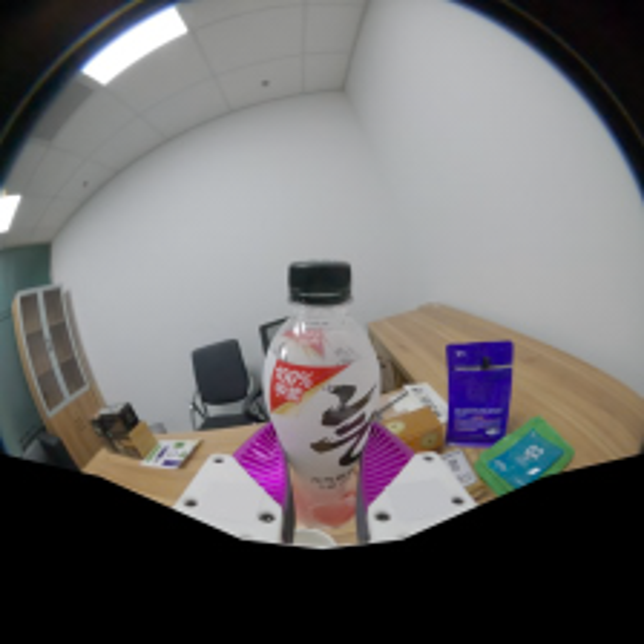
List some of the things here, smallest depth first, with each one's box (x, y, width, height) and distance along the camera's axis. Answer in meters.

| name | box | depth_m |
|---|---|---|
| purple pouch | [446, 342, 69, 106] | 0.349 |
| brown cardboard box | [382, 408, 64, 43] | 0.364 |
| brown cardboard box | [106, 423, 52, 34] | 0.522 |
| black office chair | [259, 316, 29, 38] | 1.366 |
| black office chair | [190, 339, 77, 92] | 1.457 |

